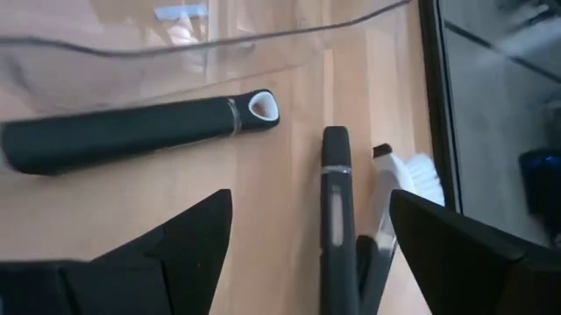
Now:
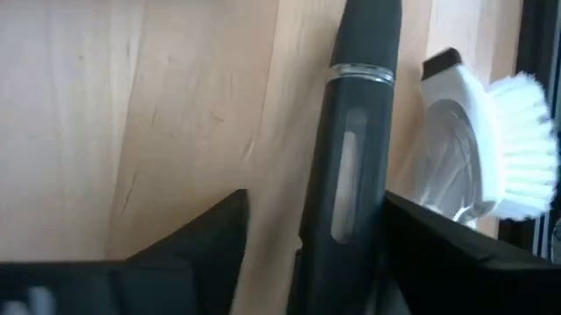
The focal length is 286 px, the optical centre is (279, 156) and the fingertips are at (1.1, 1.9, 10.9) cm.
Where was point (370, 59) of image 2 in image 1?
[337, 164]
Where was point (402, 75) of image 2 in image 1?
[361, 157]
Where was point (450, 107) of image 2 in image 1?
[388, 173]
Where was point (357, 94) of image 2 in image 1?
[333, 180]
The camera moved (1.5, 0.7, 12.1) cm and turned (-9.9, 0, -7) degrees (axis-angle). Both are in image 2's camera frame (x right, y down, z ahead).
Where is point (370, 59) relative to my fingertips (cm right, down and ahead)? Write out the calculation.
Same point in image 1: (337, 164)
Lens distortion: small
Without the rotation = (337, 164) rotated by (9.9, 0, 7) degrees = (339, 122)
Shift in y = 122 - 59 = 63 px
Pixels from centre = 122 - 156 = -34 px
Depth = (focal length * move down - pixels from centre * move ahead) / shift = (286 * 0.7 - (-34) * 12.1) / 63 = (200.2 - (-411.4)) / 63 = 611.6 / 63 = 9.7 cm
Right of the camera = (x - centre x) * depth / focal length = (370 - 279) * 9.7 / 286 = 3.1 cm
Down from the camera = (y - centre y) * depth / focal length = (59 - 156) * 9.7 / 286 = -3.3 cm
From the fingertips = (right, down, depth) - fingertips = (3.1, -3.3, 9.7) - (1.1, 1.9, 10.9) = (2.0, -5.2, -1.2) cm
Is that point where the fingertips would close? no
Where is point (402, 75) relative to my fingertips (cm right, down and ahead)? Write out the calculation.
Same point in image 1: (361, 157)
Lens distortion: small
Without the rotation = (361, 157) rotated by (9.9, 0, 7) degrees = (364, 117)
Shift in y = 117 - 75 = 42 px
Pixels from centre = 117 - 156 = -39 px
Depth = (focal length * move down - pixels from centre * move ahead) / shift = (286 * 0.7 - (-39) * 12.1) / 42 = (200.2 - (-471.9)) / 42 = 672.1 / 42 = 16.0 cm
Right of the camera = (x - centre x) * depth / focal length = (402 - 279) * 16.0 / 286 = 6.9 cm
Down from the camera = (y - centre y) * depth / focal length = (75 - 156) * 16.0 / 286 = -4.5 cm
From the fingertips = (right, down, depth) - fingertips = (6.9, -4.5, 16.0) - (1.1, 1.9, 10.9) = (5.8, -6.4, 5.1) cm
Is that point where the fingertips would close? no
